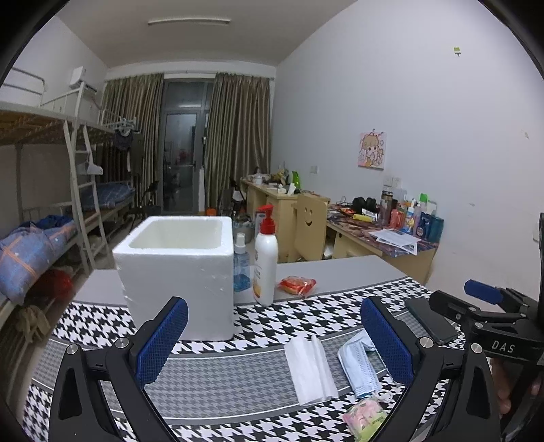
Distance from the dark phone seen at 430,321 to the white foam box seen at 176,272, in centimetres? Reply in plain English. Measured point to point, the white foam box seen at 176,272 and the dark phone seen at 430,321 are 49.3 cm apart.
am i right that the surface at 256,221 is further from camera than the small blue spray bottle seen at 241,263 Yes.
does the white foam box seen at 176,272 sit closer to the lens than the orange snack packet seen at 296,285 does Yes.
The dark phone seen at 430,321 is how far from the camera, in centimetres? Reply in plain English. The dark phone seen at 430,321 lies at roughly 33.3 cm from the camera.
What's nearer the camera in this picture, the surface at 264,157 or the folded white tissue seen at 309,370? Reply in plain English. Depth-wise, of the surface at 264,157 and the folded white tissue seen at 309,370, the nearer is the folded white tissue seen at 309,370.
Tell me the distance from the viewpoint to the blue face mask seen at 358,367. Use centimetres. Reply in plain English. Measured from the camera, the blue face mask seen at 358,367 is 23.6 cm away.
